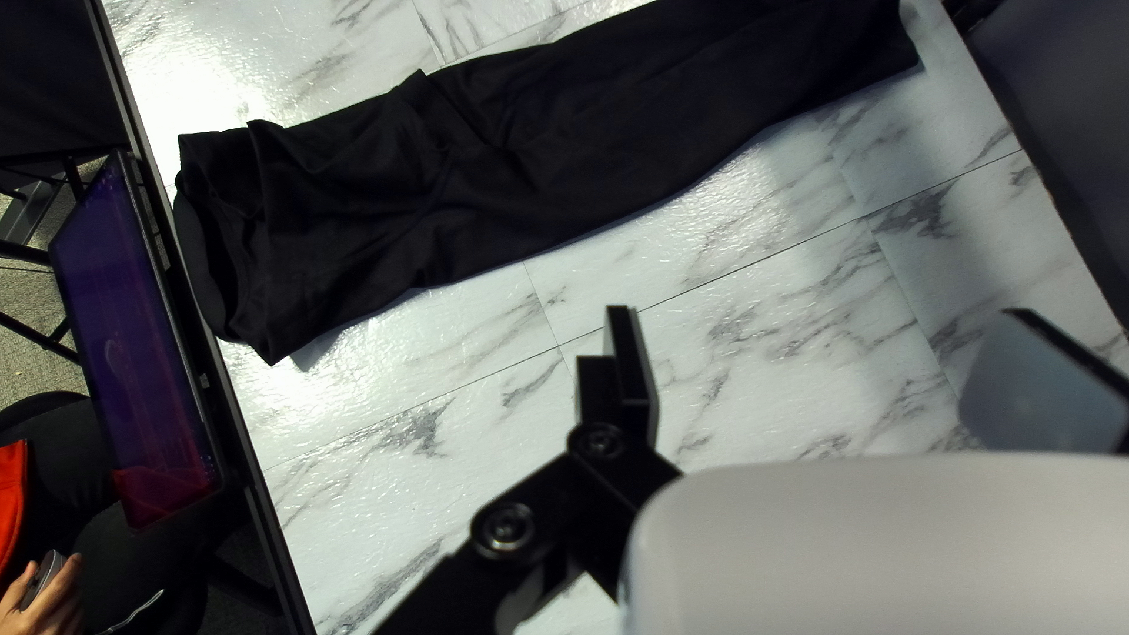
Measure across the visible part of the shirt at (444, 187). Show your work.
Real span ≈ 70.6 cm
Endpoints: (189, 260), (916, 54)
Span in pixels = √((916 - 189)² + (260 - 54)²) = 756 px
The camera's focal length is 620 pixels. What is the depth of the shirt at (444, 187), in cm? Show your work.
Distance from the camera = focal length × real span / span in pixels = 620 × 70.6 / 756 = 57.9 cm
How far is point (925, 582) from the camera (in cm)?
6.5
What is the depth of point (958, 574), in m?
0.065
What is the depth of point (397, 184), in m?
0.557
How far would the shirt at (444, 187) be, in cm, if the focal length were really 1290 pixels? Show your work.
Distance from the camera = focal length × real span / span in pixels = 1290 × 70.6 / 756 = 120.5 cm
